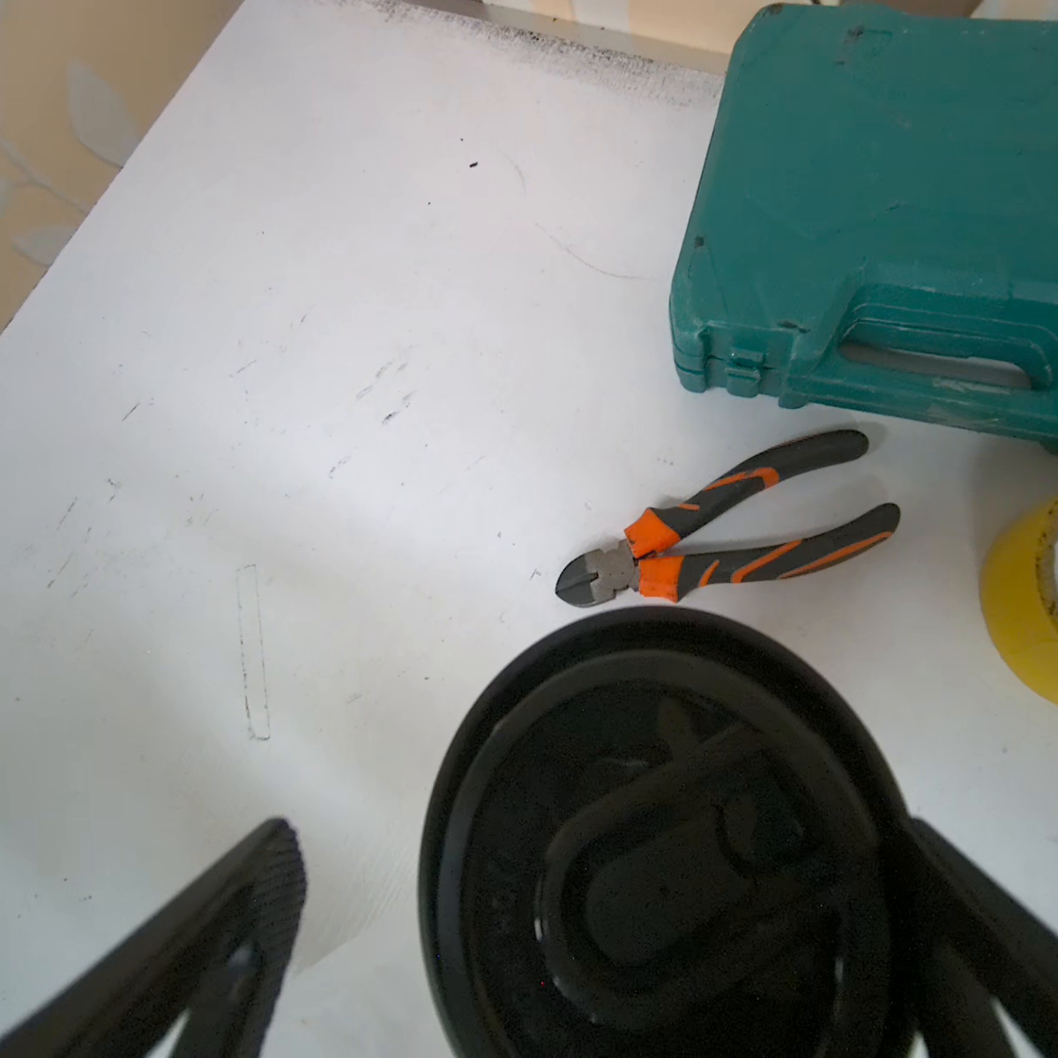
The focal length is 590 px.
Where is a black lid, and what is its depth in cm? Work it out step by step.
Position in the image: (665, 813)
Edges: (424, 833), (893, 830)
Span in pixels = sqrt((893 - 424)**2 + (833 - 830)**2) = 469 px
Physical span ~ 7.7 cm
Depth = focal length * physical span / span in pixels = 590 * 7.7 / 469 = 9.7 cm
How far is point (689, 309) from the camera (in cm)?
26.5
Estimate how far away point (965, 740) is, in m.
0.248
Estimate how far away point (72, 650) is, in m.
0.339
